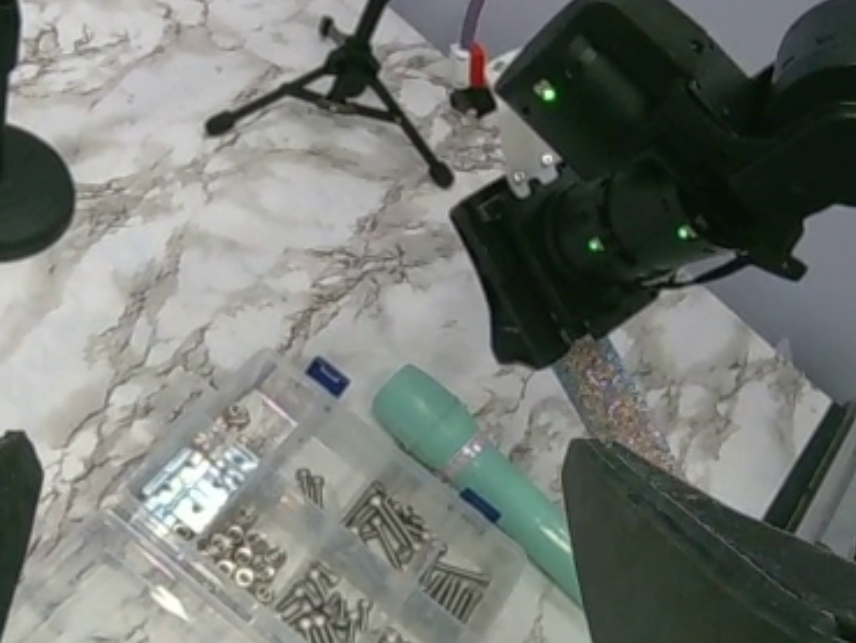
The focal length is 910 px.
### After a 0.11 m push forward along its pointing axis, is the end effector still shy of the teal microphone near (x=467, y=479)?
yes

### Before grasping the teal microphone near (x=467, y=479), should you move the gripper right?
yes

